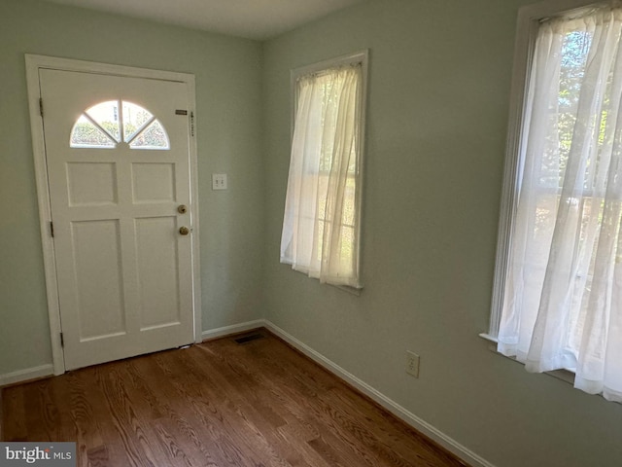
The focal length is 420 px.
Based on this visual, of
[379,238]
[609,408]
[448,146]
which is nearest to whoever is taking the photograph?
[609,408]

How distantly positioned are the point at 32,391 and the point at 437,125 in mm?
2758

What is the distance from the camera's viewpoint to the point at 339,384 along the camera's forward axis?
8.79 ft

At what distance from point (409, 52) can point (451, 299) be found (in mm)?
1226

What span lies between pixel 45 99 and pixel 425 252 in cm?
235

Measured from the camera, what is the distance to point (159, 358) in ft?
9.85

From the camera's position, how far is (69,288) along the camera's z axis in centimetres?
270

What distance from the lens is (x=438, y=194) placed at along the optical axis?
1.98 metres

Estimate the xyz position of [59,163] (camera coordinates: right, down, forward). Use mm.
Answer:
(-1537, -425, 2551)

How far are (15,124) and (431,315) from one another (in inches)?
101

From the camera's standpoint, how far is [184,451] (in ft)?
6.70

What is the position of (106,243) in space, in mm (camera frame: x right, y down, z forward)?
(-1361, 68, 2773)

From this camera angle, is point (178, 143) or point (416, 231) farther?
point (178, 143)

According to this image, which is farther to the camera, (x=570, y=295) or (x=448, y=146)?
(x=448, y=146)

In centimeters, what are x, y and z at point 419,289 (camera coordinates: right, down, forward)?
(55, 29, 213)

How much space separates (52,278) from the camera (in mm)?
2633

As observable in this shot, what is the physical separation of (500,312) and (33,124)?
2703mm

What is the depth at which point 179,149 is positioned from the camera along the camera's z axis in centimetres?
292

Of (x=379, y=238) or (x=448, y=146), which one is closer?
(x=448, y=146)

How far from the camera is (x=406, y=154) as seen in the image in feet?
6.97

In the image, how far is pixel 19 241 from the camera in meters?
2.51

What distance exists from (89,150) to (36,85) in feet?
1.46

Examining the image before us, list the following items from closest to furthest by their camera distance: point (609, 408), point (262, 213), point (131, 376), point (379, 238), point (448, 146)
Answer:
point (609, 408) < point (448, 146) < point (379, 238) < point (131, 376) < point (262, 213)
